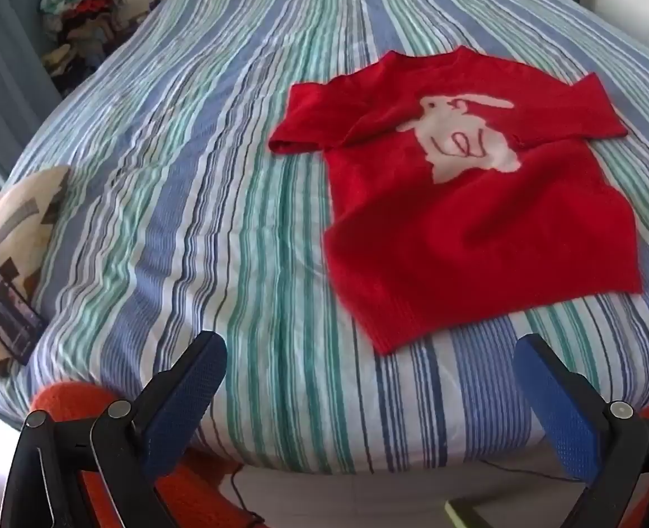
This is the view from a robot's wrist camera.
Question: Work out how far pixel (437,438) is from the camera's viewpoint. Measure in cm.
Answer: 22.1 cm

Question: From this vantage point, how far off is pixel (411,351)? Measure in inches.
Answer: 9.9 in

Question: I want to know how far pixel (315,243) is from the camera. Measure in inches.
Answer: 13.1 in

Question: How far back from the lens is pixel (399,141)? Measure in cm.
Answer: 39.0 cm

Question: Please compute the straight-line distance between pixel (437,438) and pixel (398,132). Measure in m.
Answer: 0.344 m

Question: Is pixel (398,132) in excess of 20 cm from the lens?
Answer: yes

